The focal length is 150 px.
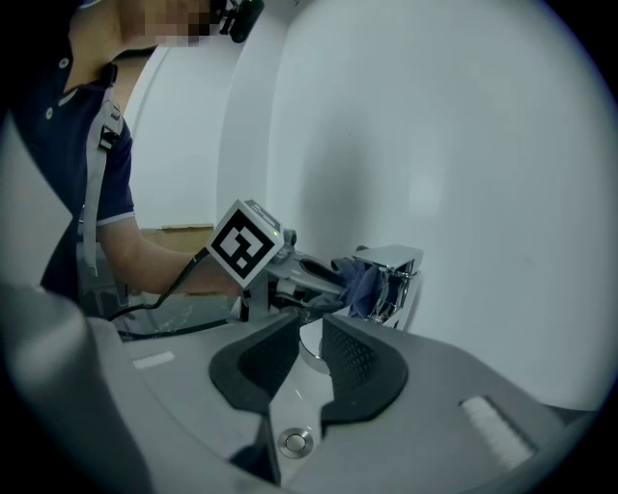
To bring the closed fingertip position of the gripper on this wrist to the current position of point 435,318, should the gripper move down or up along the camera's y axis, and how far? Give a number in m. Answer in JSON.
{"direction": "down", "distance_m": 0.058}

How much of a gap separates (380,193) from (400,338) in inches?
8.81

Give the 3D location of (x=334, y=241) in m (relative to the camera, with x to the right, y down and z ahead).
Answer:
(0.054, -0.006, 0.317)

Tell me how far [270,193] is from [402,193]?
1.535 ft

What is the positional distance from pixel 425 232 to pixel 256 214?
0.724 ft

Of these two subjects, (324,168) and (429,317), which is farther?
(324,168)

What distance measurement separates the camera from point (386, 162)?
208mm

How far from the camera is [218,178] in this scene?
1.457 feet

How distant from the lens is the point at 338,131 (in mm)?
272

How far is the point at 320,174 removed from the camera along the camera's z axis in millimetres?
330

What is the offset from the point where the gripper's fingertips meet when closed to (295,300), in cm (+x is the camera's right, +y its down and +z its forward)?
(-1.0, 1.4, 6.1)

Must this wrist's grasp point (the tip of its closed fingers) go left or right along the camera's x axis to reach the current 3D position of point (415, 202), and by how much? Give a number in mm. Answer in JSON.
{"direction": "right", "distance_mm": 163}

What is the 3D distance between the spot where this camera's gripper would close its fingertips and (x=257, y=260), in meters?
0.06

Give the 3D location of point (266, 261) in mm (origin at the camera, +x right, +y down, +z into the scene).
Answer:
(-40, 16, 133)

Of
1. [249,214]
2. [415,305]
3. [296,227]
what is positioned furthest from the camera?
[296,227]

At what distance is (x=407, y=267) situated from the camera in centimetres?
13.0

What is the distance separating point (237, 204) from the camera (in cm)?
12.8

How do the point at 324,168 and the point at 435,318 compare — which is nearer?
the point at 435,318

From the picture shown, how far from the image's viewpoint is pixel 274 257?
154 millimetres

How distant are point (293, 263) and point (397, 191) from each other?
0.19 m

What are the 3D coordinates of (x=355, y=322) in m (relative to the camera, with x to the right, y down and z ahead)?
(0.030, 0.051, 0.086)

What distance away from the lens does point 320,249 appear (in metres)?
0.36

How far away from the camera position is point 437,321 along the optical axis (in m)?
0.16

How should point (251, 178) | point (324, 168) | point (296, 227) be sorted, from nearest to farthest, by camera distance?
point (324, 168), point (296, 227), point (251, 178)

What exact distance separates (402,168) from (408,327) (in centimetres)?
25.8

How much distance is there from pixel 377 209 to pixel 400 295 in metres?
0.15

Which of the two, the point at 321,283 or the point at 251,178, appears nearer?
the point at 321,283
